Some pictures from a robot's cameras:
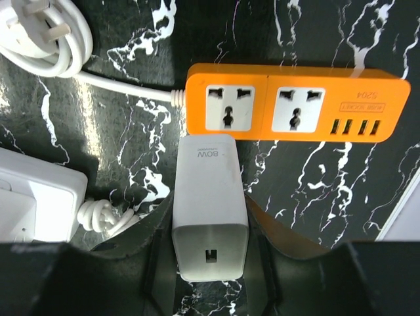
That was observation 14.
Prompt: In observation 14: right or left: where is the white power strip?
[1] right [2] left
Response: 2

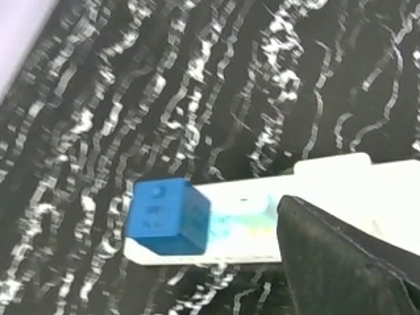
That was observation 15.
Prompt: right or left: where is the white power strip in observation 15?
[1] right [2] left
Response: 1

